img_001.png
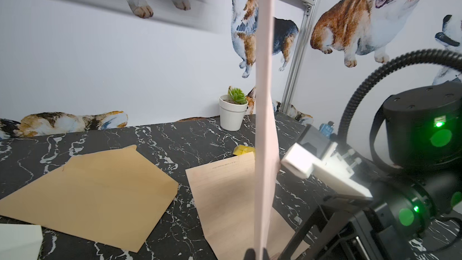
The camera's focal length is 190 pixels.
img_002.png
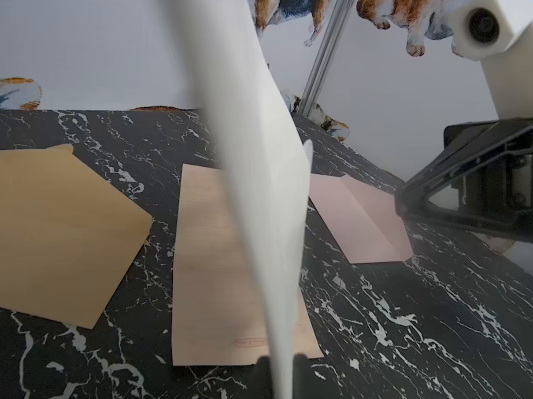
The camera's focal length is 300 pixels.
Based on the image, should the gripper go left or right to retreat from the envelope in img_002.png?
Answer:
right
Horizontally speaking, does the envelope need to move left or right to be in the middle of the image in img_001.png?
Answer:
right
